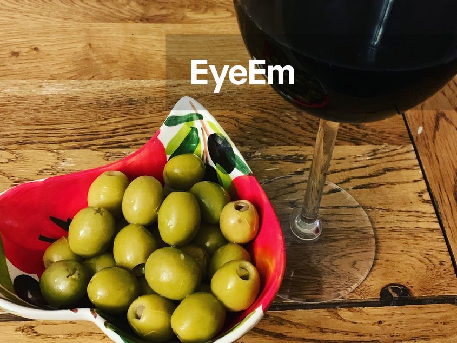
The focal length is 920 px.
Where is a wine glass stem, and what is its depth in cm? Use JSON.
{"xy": [316, 183], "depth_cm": 41.0}
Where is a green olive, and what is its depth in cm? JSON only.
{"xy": [198, 318], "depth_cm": 35.1}
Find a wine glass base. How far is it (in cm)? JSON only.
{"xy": [327, 250], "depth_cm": 41.5}
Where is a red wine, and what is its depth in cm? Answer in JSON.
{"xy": [358, 17], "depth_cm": 35.9}
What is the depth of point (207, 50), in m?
0.503
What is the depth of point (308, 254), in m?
0.413
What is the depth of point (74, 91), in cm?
47.0
